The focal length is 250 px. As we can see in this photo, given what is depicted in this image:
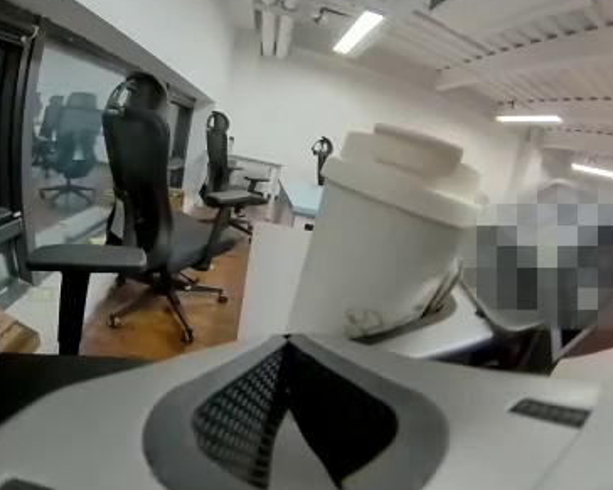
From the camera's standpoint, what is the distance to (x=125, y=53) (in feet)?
3.210

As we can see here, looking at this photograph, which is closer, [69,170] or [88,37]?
[88,37]

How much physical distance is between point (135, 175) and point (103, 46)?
2.875ft

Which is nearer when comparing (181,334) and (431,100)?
(181,334)

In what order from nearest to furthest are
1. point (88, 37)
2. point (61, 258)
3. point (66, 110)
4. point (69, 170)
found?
point (61, 258) < point (88, 37) < point (66, 110) < point (69, 170)

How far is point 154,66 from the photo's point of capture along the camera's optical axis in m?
1.276

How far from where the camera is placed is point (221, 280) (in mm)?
1719

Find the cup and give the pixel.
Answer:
(394,233)

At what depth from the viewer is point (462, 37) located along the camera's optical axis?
2.371 metres

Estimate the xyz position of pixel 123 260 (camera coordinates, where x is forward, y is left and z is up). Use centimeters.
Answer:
(43.1, 35.8, -4.0)

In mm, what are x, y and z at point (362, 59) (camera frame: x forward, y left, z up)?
(3487, -996, 3002)

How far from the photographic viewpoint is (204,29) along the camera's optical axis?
1678 mm

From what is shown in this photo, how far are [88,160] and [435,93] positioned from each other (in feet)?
16.766

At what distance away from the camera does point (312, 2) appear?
7.854ft

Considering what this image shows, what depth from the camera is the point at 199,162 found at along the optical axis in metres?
3.115

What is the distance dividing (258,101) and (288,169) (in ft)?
3.920

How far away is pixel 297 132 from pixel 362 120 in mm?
1142

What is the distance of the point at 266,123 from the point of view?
365.6 cm
